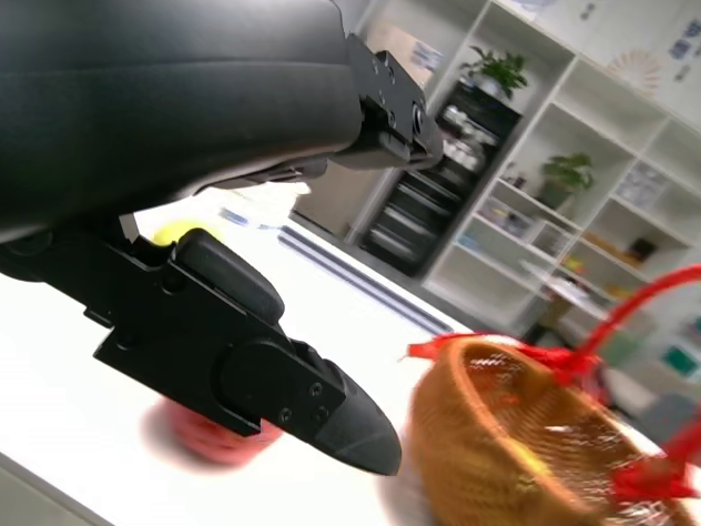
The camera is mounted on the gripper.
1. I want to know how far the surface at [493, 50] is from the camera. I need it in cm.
351.4 cm
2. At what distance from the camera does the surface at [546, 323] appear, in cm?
281.1 cm
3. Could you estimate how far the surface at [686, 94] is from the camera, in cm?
308.2 cm
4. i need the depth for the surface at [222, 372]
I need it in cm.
9.4 cm
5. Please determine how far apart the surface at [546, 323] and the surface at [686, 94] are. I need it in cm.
197.5 cm
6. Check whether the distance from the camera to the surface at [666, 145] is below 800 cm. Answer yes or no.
Yes
